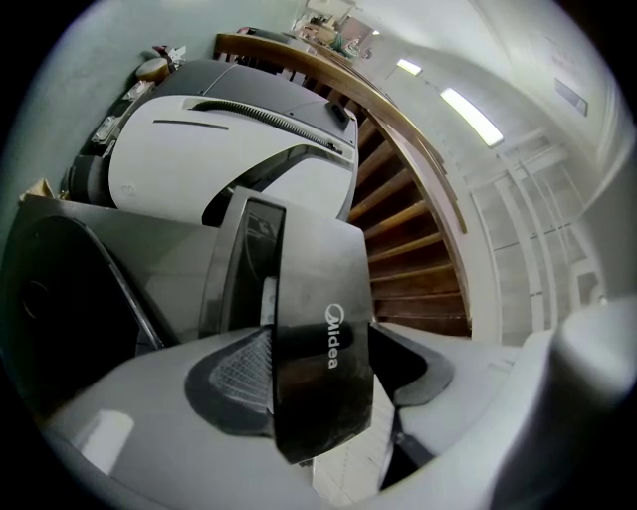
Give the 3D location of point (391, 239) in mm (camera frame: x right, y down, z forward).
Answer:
(685, -122, 1364)

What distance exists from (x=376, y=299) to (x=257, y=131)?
1.93 meters

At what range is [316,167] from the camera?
16.81 inches

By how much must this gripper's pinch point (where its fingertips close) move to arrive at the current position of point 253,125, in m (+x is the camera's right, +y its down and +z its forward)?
(-0.196, -0.408, 0.212)

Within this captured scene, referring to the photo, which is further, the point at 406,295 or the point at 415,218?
the point at 406,295

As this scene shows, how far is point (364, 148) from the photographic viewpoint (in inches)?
47.49

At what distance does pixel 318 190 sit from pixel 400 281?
4.849ft

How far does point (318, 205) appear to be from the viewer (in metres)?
0.46

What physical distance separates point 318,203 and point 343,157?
7.88 inches

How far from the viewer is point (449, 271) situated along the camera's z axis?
3.481ft

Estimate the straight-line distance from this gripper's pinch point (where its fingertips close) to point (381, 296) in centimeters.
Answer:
183.0

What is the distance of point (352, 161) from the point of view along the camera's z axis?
489 mm

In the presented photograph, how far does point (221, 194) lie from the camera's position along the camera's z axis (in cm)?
32.8

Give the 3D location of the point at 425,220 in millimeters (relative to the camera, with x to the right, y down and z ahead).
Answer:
(856, -258, 1067)

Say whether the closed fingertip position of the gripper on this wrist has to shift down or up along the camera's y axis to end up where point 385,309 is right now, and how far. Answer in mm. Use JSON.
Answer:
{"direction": "down", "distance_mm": 686}

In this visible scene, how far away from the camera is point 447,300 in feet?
3.70

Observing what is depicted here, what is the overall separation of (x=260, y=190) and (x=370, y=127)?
49.23 inches

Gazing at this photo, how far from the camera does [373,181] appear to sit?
127.3cm

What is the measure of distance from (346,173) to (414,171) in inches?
30.78

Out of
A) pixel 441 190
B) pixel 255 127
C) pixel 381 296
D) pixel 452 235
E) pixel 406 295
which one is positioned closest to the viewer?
pixel 255 127

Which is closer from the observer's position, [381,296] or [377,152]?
[377,152]

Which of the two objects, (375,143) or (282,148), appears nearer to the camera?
(282,148)

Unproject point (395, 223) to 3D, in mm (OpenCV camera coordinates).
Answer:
(690, -263, 1283)

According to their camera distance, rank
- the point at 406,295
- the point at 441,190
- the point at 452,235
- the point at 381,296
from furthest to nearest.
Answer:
the point at 381,296 → the point at 406,295 → the point at 441,190 → the point at 452,235

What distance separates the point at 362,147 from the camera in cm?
122.5

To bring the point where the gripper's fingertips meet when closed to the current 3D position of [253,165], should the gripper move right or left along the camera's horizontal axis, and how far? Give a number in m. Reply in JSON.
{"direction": "left", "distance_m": 0.184}

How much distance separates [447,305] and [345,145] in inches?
61.01
